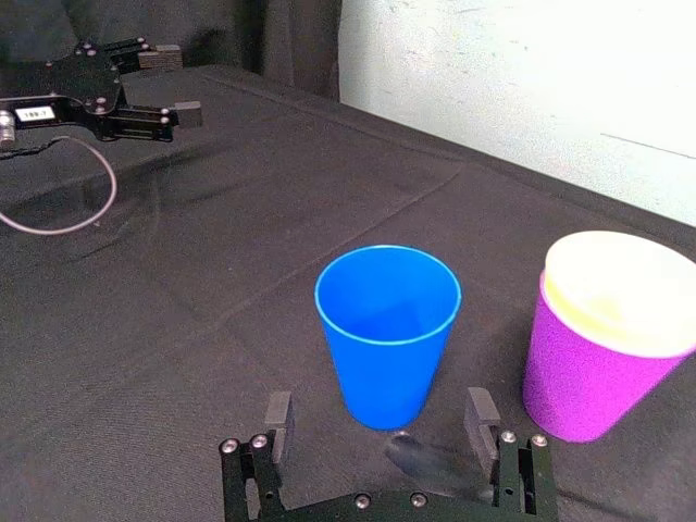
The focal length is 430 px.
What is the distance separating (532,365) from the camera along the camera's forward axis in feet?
0.685

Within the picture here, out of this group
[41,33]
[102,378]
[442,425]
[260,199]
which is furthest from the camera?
[41,33]

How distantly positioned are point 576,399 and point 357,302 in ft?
0.364

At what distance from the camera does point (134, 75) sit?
737mm

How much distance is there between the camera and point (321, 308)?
0.610ft

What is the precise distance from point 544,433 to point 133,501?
0.672 feet

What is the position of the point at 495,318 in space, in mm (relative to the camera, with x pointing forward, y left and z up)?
(284, -95, -33)

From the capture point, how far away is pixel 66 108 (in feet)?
0.993

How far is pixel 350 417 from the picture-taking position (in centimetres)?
23.1

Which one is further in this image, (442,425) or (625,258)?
(442,425)

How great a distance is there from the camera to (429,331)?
0.727ft

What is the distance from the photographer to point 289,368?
257 millimetres

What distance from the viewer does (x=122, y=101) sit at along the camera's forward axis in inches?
12.37

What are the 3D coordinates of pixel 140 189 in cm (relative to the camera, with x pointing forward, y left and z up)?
(43.0, 21.4, 7.9)

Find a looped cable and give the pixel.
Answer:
[65,185]

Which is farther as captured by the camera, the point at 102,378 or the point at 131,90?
the point at 131,90

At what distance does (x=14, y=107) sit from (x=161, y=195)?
0.142 meters

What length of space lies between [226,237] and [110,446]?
0.185 meters
